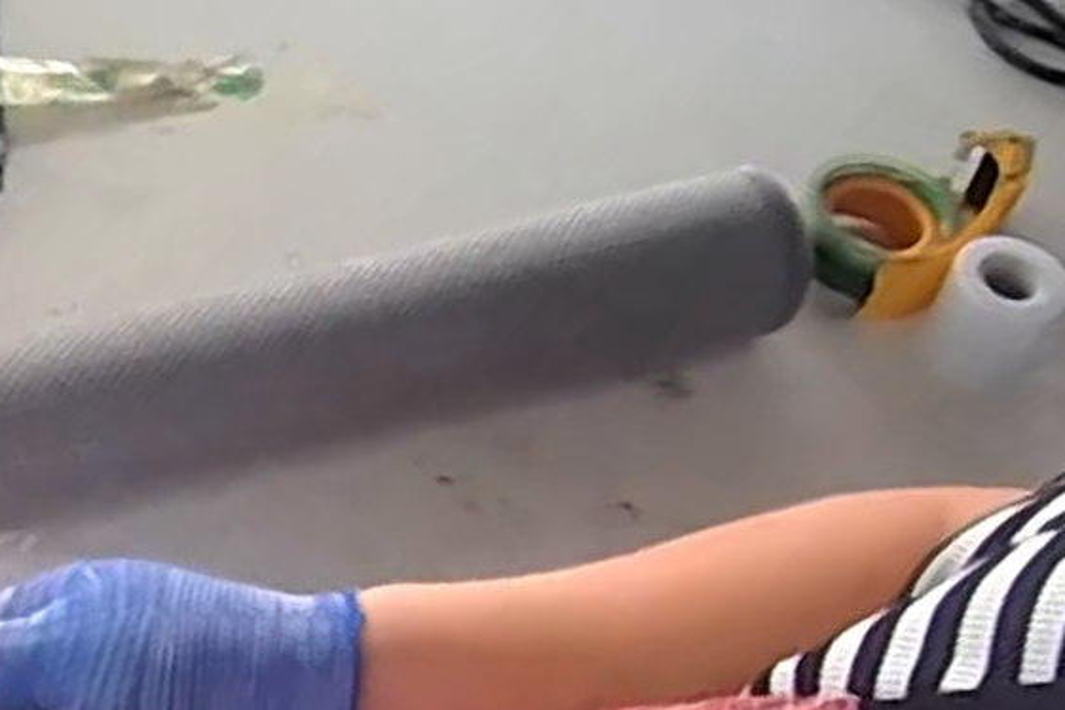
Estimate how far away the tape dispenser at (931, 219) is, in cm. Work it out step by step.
Endpoints: (805, 203), (1020, 203)
Actual size ≈ 13.3 cm
Size in the image = 1020 − 805 = 215 px
Focal length ≈ 1420 px
Depth = focal length × actual size ÷ size in the image = 1420 × 13.3 ÷ 215 = 87.8 cm
